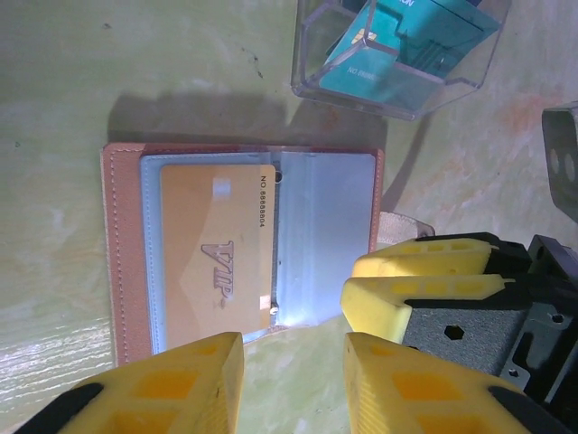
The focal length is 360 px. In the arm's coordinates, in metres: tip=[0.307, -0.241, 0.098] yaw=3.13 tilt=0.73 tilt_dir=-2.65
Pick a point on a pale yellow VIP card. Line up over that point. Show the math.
Pale yellow VIP card: pixel (218, 207)
Going straight down, the gripper lands at: (188, 259)
Gap right in the picture ~ 0.014 m
Gap up in the picture ~ 0.022 m
Picture right, in the arm's axes = (cos(yaw), sin(yaw)) = (cos(3.13), sin(3.13)) = (-1.000, 0.012)
Picture up, in the arm's axes = (-sin(yaw), cos(yaw)) = (-0.012, -1.000)
Move = gap right * picture right + gap up * picture up = 0.014 * (-1.000, 0.012) + 0.022 * (-0.012, -1.000) = (-0.014, -0.022) m
Goal = tip + move = (0.307, -0.241) + (-0.014, -0.022) = (0.293, -0.263) m
Distance to move = sqrt((-0.014)**2 + (-0.022)**2) = 0.026 m
Lined up to begin with (within 0.02 m)? 0.026 >= 0.02, so no
